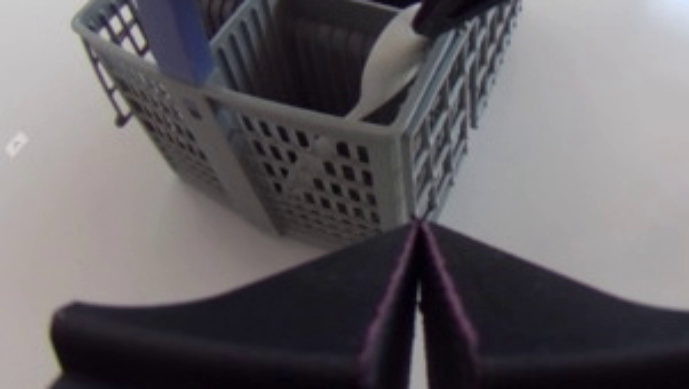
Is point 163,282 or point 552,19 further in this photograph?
point 552,19

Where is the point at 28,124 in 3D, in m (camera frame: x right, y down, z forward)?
(-0.232, -0.039, 0.327)

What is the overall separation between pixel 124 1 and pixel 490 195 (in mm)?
204

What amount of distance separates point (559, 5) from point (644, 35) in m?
0.065

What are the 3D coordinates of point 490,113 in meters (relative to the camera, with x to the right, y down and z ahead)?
(0.083, -0.045, 0.284)

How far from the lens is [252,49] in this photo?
0.705ft

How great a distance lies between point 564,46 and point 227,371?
32.1 cm

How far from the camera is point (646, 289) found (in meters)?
0.222

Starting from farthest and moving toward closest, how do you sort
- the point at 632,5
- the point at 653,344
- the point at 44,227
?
the point at 632,5 > the point at 44,227 > the point at 653,344

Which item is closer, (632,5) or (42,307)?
(42,307)

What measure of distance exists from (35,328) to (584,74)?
1.184ft

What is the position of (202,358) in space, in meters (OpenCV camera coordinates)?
(-0.012, 0.014, 0.042)

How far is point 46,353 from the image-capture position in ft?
0.800

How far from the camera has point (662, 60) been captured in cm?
28.7

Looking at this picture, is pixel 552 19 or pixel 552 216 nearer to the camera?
pixel 552 216

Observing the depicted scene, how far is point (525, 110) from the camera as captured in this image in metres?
0.283

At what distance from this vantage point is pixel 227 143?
0.640 feet

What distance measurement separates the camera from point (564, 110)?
279 millimetres

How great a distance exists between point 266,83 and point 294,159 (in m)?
0.051

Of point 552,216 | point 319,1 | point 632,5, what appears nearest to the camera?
point 319,1

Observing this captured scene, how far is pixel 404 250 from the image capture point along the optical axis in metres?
0.090

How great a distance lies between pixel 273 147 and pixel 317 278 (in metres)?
0.128

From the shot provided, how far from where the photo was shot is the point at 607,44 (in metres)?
0.299
